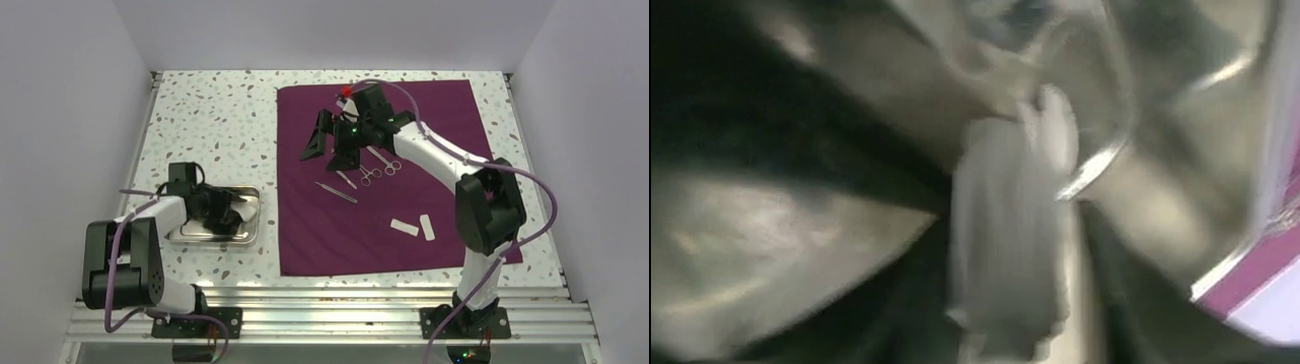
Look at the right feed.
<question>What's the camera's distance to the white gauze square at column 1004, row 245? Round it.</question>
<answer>Estimated at 5 inches.</answer>
